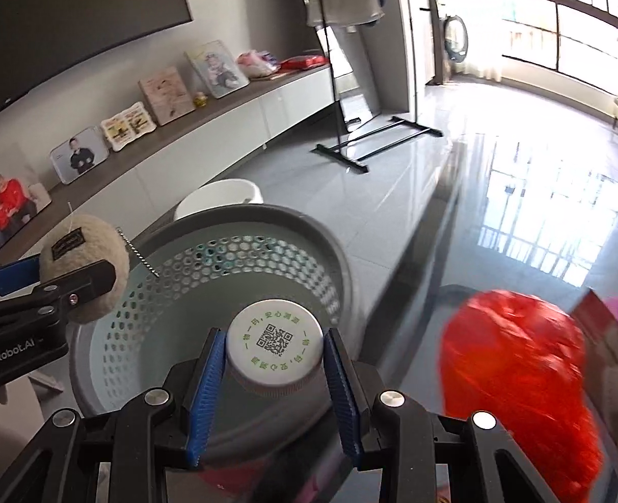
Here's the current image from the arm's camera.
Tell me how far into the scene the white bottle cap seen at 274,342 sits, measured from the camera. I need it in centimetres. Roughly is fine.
~11 cm
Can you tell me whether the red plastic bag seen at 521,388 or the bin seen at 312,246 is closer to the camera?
the red plastic bag
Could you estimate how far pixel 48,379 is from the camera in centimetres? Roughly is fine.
~60 cm
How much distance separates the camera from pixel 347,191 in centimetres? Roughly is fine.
~117 cm
